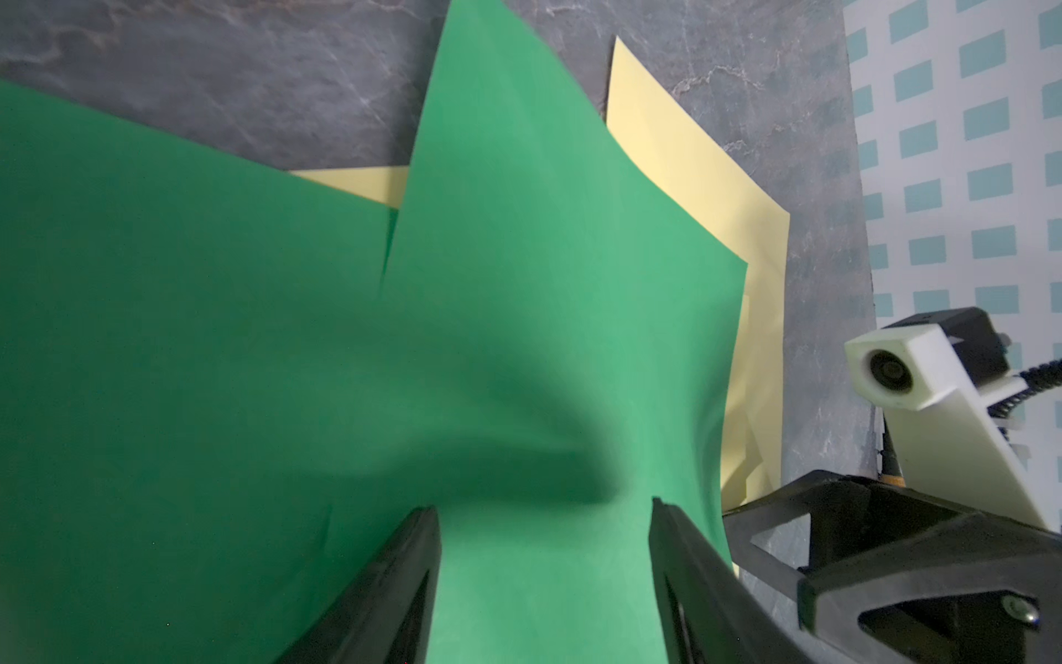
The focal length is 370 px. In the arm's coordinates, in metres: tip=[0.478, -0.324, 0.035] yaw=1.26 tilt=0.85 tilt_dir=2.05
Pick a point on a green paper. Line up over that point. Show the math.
Green paper: at (551, 266)
Where the gripper would land: (499, 511)
Error right in the image: about 0.016 m
Error up in the image: about 0.069 m
Image right, in the arm's axes = (cos(yaw), sin(yaw)) = (cos(1.26), sin(1.26)) = (0.306, 0.952)
Image up, in the arm's axes = (-sin(yaw), cos(yaw)) = (-0.952, 0.306)
Move = error right * image right + error up * image up = 0.016 * (0.306, 0.952) + 0.069 * (-0.952, 0.306) = (-0.061, 0.036) m
Target = tip + move = (0.478, -0.324) + (-0.061, 0.036) = (0.417, -0.288) m
Distance to move = sqrt((-0.061)^2 + 0.036^2) = 0.071 m
Lined up before moving (within 0.02 m)? 0.071 >= 0.02, so no
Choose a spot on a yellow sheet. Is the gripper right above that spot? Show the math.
Yellow sheet: at (669, 146)
Where the gripper would land: (499, 511)
Error right in the image: about 0.091 m
Error up in the image: about 0.133 m
Image right, in the arm's axes = (cos(yaw), sin(yaw)) = (cos(1.26), sin(1.26)) = (0.306, 0.952)
Image up, in the arm's axes = (-sin(yaw), cos(yaw)) = (-0.952, 0.306)
Move = error right * image right + error up * image up = 0.091 * (0.306, 0.952) + 0.133 * (-0.952, 0.306) = (-0.099, 0.127) m
Target = tip + move = (0.478, -0.324) + (-0.099, 0.127) = (0.379, -0.197) m
Distance to move = sqrt((-0.099)^2 + 0.127^2) = 0.161 m
Lined up (within 0.02 m)? 0.161 >= 0.02, so no
